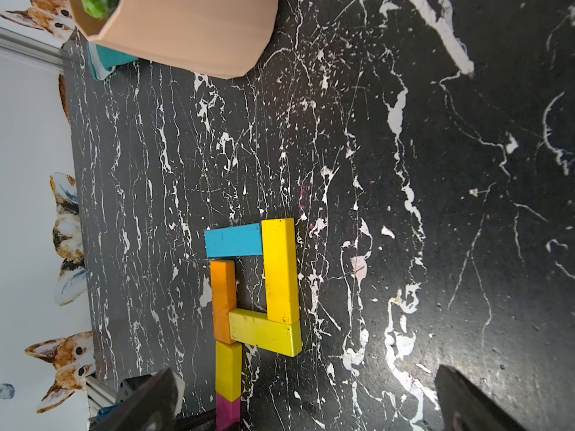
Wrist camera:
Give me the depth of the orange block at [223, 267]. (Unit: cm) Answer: Approx. 29.4 centimeters.
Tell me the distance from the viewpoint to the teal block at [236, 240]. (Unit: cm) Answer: Approx. 27.6 centimeters.
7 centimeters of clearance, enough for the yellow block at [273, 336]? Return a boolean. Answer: True
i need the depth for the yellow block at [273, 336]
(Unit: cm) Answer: Approx. 25.6 centimeters.
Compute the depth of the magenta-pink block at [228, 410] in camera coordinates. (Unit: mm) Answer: Approx. 307 millimeters.
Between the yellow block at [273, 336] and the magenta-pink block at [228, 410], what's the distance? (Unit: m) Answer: Approx. 0.125 meters.
